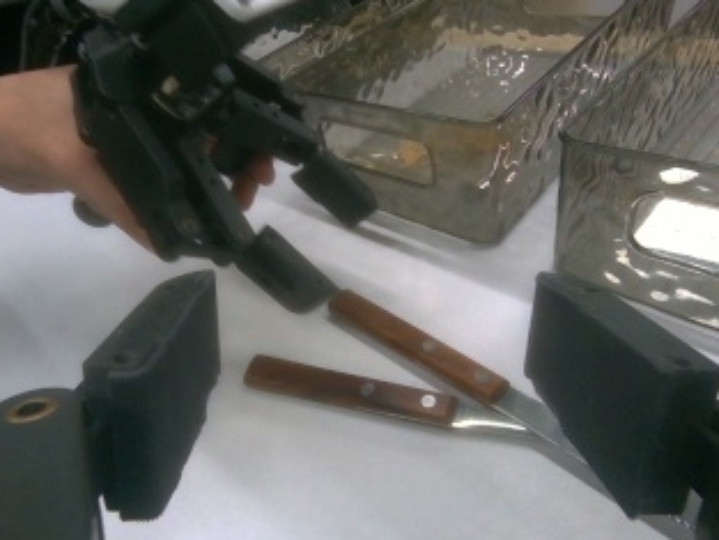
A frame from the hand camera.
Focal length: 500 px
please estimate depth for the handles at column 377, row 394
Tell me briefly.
Maybe 21.4 cm.
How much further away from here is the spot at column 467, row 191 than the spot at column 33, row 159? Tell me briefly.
Close to 5.8 cm.
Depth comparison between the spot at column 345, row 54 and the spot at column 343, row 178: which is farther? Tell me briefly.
The spot at column 345, row 54.
